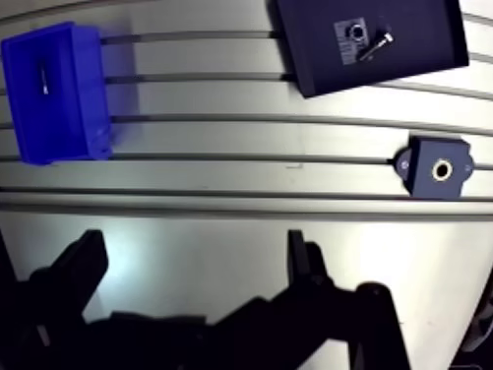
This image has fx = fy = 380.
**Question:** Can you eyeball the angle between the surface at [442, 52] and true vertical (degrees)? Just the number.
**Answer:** 90

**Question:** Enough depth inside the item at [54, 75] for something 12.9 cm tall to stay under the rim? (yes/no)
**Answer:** No.

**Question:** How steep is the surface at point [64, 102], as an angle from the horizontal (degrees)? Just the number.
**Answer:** 4

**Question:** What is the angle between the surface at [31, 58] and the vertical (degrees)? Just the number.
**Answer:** 1

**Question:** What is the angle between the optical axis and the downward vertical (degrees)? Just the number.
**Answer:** 22

